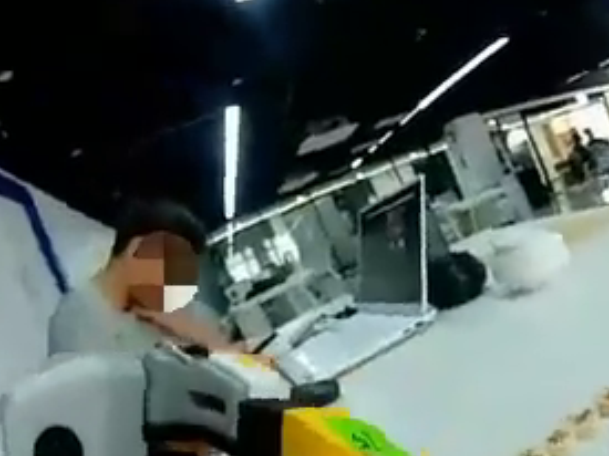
the camera and pixel column 563, row 169 more than 7 m apart? no
Give me the depth of pixel column 36, row 322. (Unit: m) around 2.65 m
Find the depth of pixel column 587, row 286. (Unit: m) around 0.58 m
